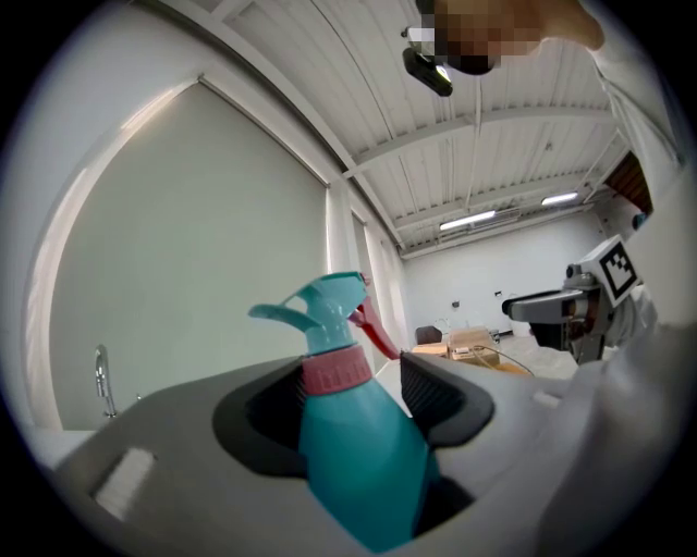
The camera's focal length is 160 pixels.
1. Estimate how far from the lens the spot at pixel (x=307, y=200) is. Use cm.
134.0
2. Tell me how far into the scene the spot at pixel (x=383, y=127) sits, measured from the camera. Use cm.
136.5
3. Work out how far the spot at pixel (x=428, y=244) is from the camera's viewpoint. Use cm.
384.3
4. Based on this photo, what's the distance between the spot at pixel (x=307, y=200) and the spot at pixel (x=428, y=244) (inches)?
135.2
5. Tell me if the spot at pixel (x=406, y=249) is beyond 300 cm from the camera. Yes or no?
yes
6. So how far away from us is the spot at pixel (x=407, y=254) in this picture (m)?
4.023
